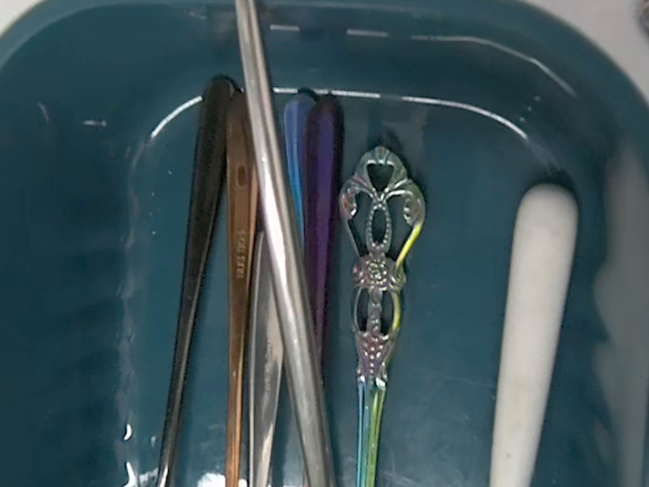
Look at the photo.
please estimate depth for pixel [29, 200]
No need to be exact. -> Roughly 7 inches
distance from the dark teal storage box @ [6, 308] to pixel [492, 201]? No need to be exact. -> Roughly 5 inches
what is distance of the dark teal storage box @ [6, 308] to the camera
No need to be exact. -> Roughly 7 inches
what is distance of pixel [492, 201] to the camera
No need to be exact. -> Roughly 7 inches
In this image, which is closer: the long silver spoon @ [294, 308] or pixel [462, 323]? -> The long silver spoon @ [294, 308]
